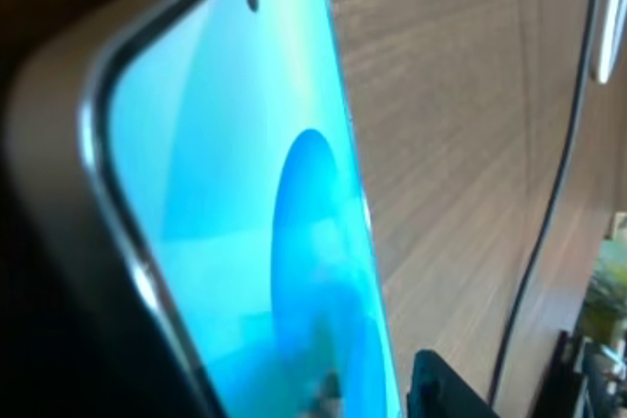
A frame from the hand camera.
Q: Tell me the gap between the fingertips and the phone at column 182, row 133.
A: Around 0.058 m
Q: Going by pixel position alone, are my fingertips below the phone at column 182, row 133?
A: Yes
